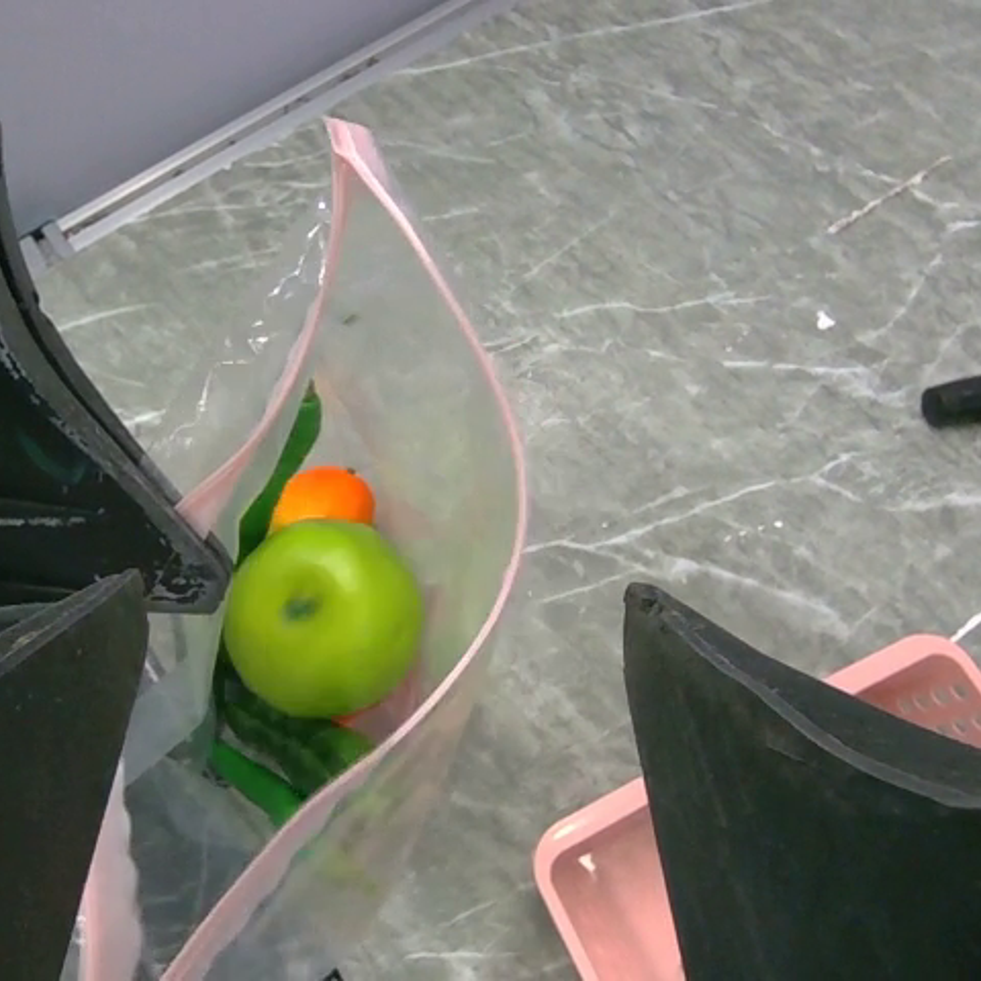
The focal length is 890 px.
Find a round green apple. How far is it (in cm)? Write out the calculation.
Pixel: (328, 612)
Opposite edges: (251, 691), (393, 549)
Size in pixels = sqrt((393 - 251)**2 + (691 - 549)**2) = 201 px
Physical size ~ 7.6 cm
Distance from the camera = focal length * physical size / size in pixels = 890 * 7.6 / 201 = 33.7 cm
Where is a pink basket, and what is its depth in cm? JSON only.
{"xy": [916, 679], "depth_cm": 39.3}
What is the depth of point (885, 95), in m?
0.59
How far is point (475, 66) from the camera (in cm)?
62.0
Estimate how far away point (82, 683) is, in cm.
12.1
